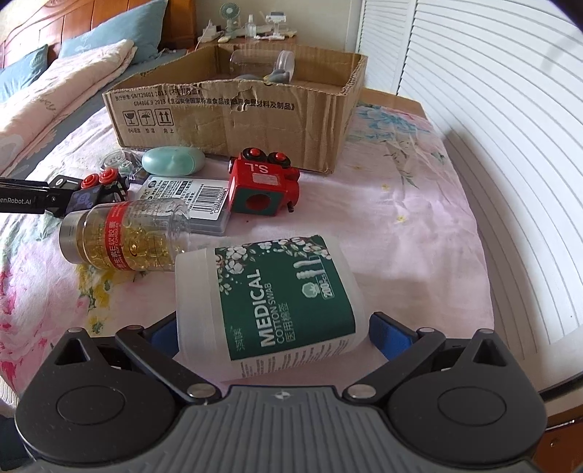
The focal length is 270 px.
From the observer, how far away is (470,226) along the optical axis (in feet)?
0.645

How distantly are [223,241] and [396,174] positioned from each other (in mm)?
172

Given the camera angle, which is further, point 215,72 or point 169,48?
point 169,48

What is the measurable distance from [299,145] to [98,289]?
0.623 feet

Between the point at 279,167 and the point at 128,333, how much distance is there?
155mm

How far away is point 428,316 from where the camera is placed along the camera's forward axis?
151 mm

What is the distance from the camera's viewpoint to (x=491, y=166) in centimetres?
31.8

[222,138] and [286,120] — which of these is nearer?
[286,120]

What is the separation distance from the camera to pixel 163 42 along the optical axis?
0.947 metres

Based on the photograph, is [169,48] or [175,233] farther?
[169,48]

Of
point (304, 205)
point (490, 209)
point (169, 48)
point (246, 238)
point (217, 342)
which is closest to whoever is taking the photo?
point (217, 342)

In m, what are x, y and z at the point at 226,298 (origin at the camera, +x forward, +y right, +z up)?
(0.113, -0.025, -0.021)

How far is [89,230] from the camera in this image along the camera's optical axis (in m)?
0.140

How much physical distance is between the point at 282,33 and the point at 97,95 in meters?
0.886

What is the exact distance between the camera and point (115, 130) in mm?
244

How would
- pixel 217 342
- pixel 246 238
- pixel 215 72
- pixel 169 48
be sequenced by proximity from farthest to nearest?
pixel 169 48 → pixel 215 72 → pixel 246 238 → pixel 217 342

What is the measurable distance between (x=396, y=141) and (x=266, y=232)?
7.94 inches

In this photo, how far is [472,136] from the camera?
1.170ft

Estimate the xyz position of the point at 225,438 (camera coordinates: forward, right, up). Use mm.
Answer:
(42, -11, -36)

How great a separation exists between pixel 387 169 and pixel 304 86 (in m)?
0.210

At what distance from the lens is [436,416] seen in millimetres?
43

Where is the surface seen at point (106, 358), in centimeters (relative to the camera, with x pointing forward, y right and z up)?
(7.4, -6.2, -3.8)

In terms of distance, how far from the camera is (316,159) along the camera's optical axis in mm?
215
